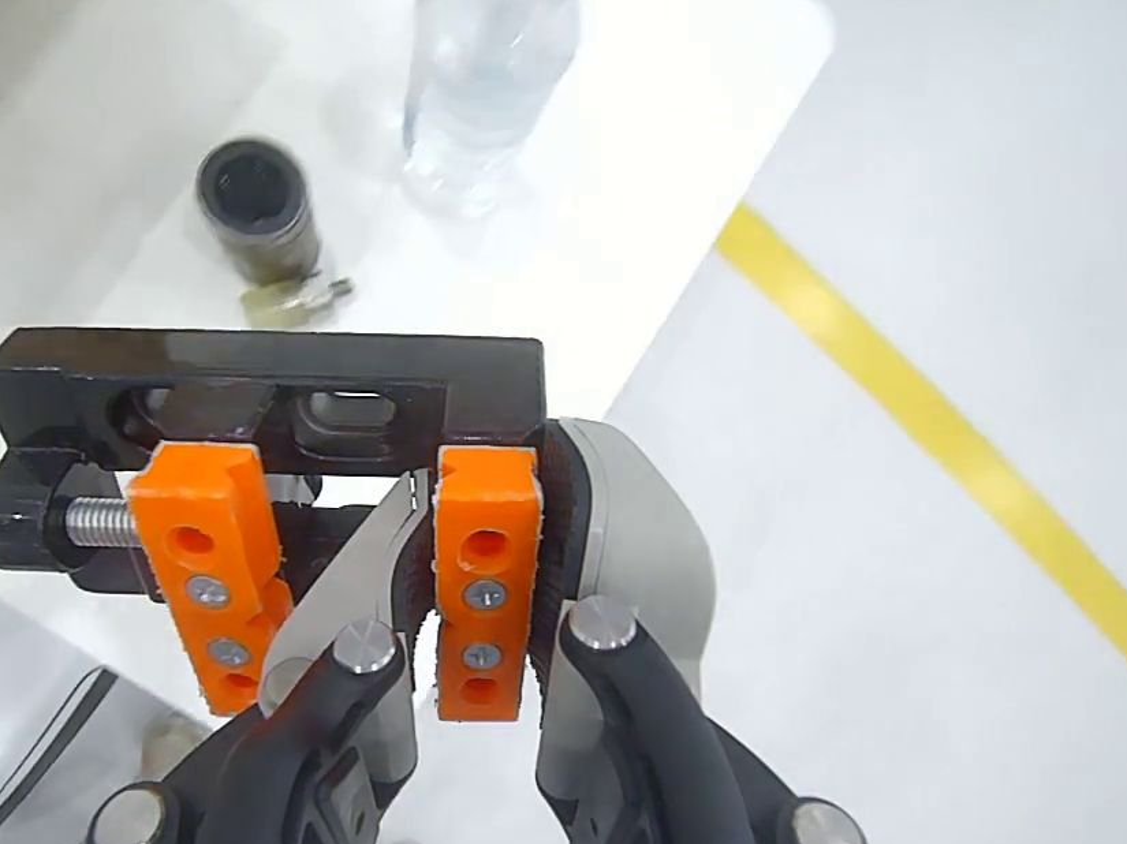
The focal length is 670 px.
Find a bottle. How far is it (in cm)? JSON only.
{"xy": [495, 17], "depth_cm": 24.6}
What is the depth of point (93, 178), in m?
0.371
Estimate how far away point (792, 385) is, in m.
1.096
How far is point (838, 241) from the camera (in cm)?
113.6
